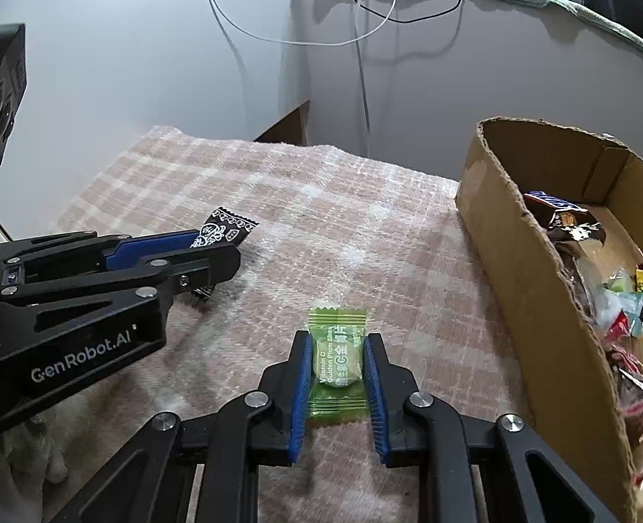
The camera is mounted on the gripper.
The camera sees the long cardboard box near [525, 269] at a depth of 98 mm.
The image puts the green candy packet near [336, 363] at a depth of 116 mm.
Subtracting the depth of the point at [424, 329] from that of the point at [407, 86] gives 366 mm.
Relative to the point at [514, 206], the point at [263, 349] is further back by 37 mm.
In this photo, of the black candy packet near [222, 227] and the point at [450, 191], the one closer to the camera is the black candy packet near [222, 227].
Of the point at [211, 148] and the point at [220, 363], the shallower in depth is the point at [220, 363].
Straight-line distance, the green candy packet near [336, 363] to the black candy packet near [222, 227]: 92 mm.
